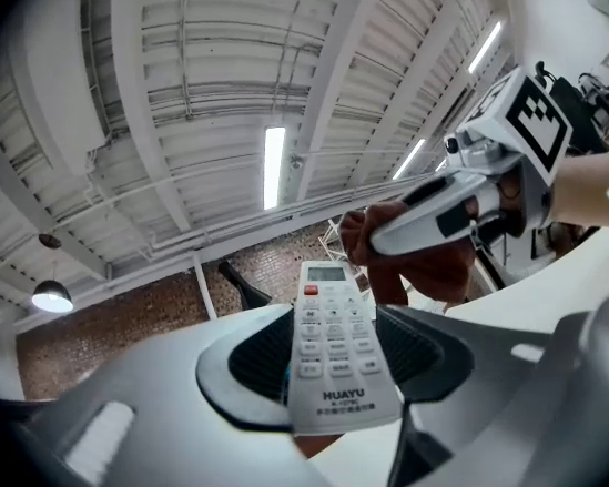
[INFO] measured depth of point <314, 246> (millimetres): 3120
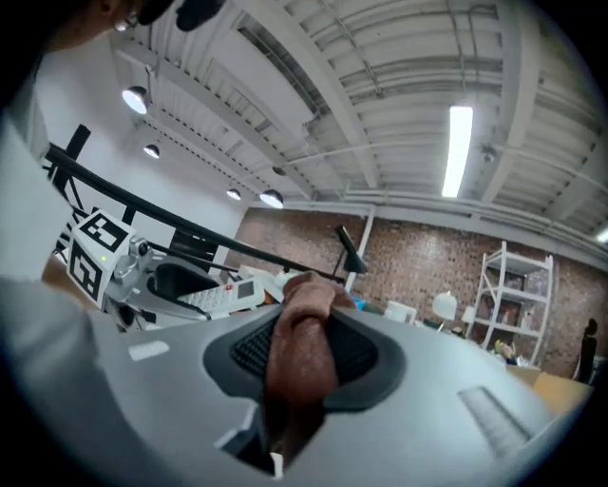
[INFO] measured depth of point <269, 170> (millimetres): 3860
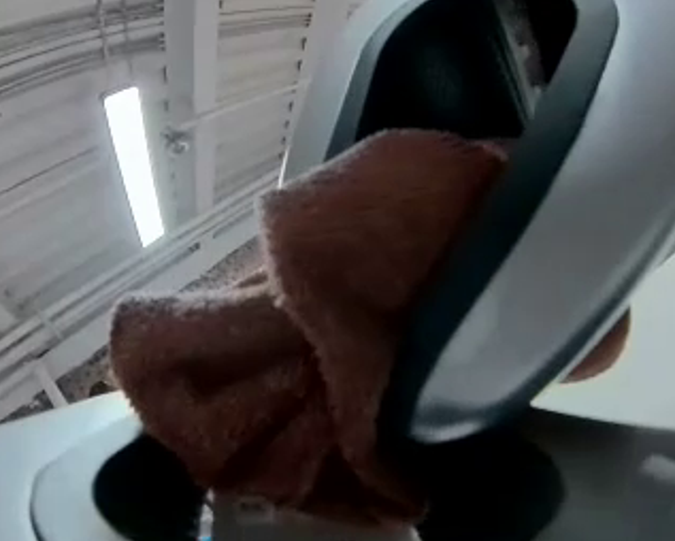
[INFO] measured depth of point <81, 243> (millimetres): 2102
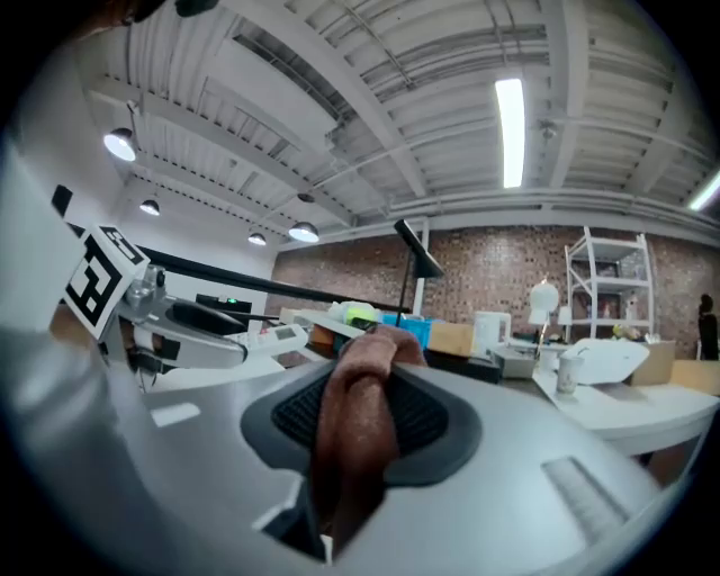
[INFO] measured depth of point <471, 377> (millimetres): 320
